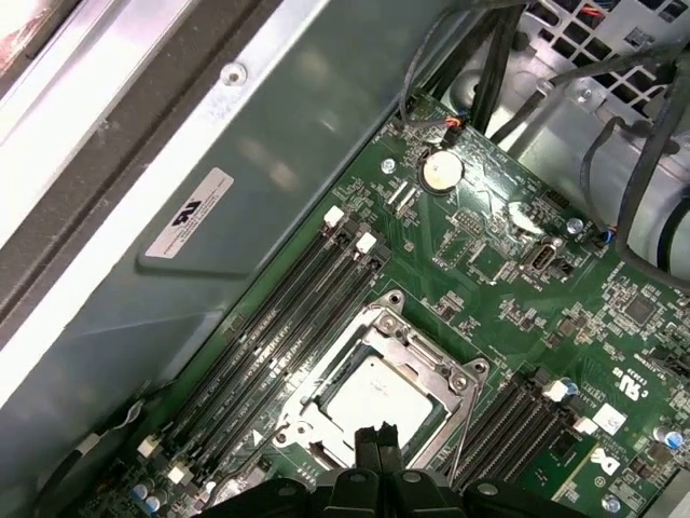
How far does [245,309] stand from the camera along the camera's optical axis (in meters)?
0.23

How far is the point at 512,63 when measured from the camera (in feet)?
0.80

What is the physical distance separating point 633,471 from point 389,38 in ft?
0.77

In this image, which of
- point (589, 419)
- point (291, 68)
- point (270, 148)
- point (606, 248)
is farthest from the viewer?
point (606, 248)

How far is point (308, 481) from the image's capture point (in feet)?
0.72

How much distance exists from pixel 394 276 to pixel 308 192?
0.06 m

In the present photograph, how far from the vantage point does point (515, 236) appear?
22.1 cm

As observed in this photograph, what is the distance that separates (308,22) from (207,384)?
0.19 metres

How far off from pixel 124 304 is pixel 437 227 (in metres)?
0.15

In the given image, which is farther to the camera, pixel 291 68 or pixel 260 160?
pixel 260 160

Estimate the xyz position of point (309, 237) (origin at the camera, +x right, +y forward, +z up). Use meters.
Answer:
(-0.017, 0.225, 0.014)

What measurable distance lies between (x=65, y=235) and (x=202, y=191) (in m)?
0.04

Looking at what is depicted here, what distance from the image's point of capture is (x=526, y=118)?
237 mm

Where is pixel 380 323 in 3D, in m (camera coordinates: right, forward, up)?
(0.018, 0.216, -0.029)

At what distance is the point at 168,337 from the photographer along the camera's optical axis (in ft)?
0.59

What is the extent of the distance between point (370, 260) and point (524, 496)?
0.13 metres

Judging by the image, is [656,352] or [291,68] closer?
[291,68]

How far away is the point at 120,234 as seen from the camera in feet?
0.26

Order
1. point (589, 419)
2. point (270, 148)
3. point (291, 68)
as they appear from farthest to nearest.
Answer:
point (589, 419) > point (270, 148) > point (291, 68)

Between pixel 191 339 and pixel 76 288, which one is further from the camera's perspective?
pixel 191 339

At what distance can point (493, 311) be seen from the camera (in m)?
0.22

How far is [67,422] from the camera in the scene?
0.15 m

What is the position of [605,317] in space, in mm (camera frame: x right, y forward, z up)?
(134, 216, -27)
